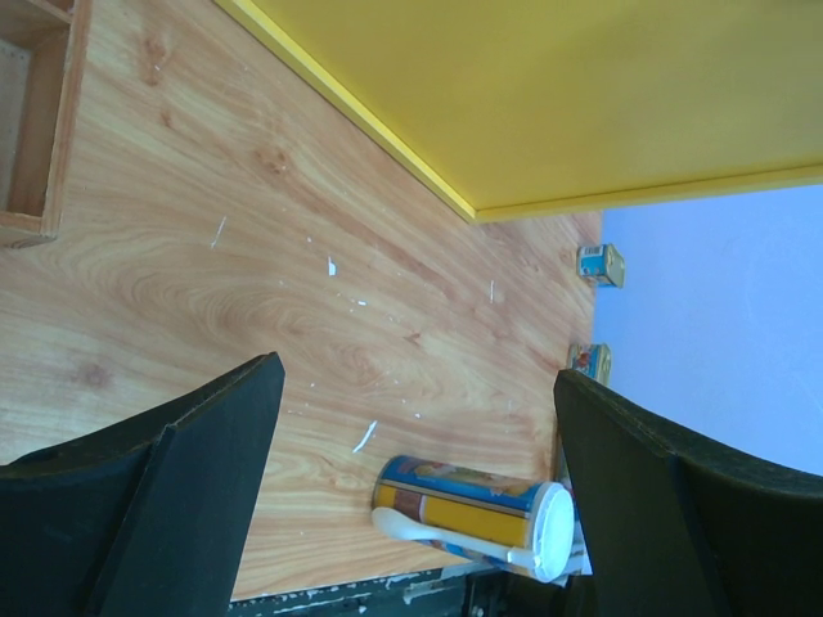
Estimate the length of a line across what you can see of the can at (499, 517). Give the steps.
True size ~ 15.3 cm
Edge pixels: (377, 479), (571, 539)
Size in the image = sqrt((571 - 377)**2 + (539 - 479)**2) = 203 px
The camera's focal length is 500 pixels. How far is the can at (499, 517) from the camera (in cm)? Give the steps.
Distance = focal length * true size / size in the image = 500 * 15.3 / 203 = 37.7 cm
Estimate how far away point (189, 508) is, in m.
0.092
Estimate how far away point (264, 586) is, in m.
0.321
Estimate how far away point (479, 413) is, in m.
0.552
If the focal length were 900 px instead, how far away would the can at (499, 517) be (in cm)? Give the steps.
Distance = focal length * true size / size in the image = 900 * 15.3 / 203 = 67.8 cm
